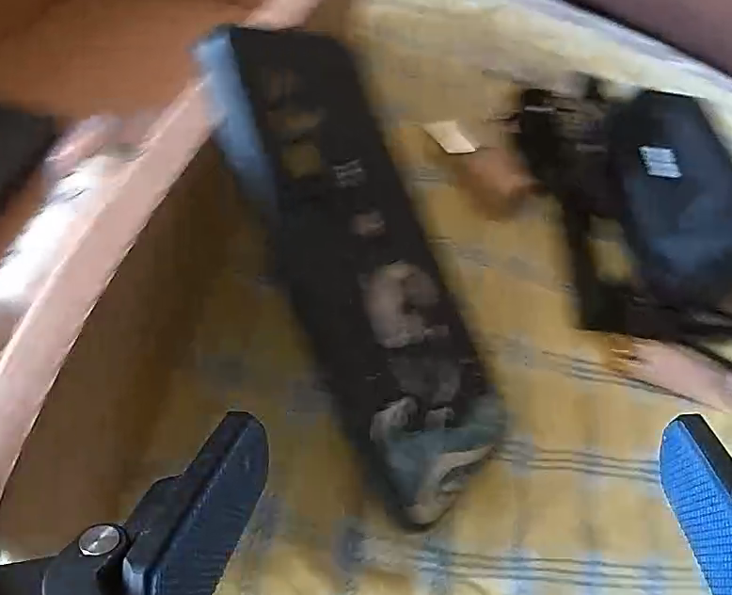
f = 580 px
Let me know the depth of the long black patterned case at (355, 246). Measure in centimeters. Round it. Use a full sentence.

The long black patterned case at (355, 246) sits 17 centimeters from the camera.

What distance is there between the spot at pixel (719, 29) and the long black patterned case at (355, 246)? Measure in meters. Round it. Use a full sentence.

A straight line from the spot at pixel (719, 29) to the long black patterned case at (355, 246) would be 1.03 meters long.

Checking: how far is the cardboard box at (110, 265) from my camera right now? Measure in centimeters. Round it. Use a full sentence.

The depth of the cardboard box at (110, 265) is 12 centimeters.

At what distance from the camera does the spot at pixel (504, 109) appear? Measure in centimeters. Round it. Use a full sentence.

The spot at pixel (504, 109) is at a depth of 34 centimeters.

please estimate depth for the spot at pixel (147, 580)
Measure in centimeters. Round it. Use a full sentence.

The camera is separated from the spot at pixel (147, 580) by 7 centimeters.

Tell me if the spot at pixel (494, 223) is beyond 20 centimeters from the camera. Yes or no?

Yes.

